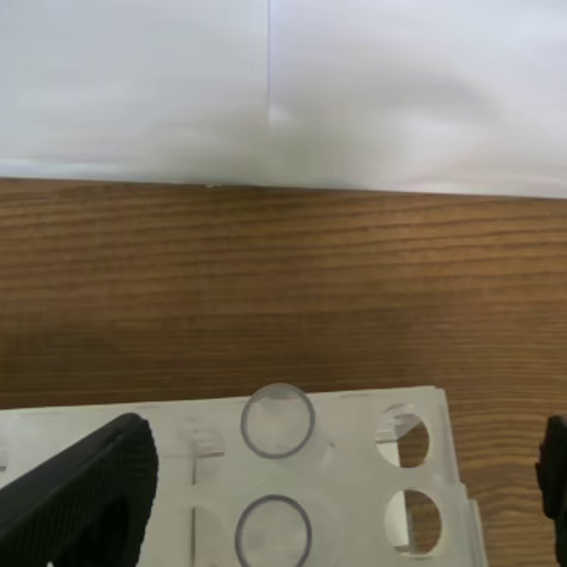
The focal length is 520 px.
In the gripper frame, the vertical correction needed to align with the rack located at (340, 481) is 5 cm down.
The test tube lies to the gripper's left.
The photo places the test tube at a depth of 15 cm.
In the pointing direction, the distance still to close between the jaws and the rack is 3 cm.
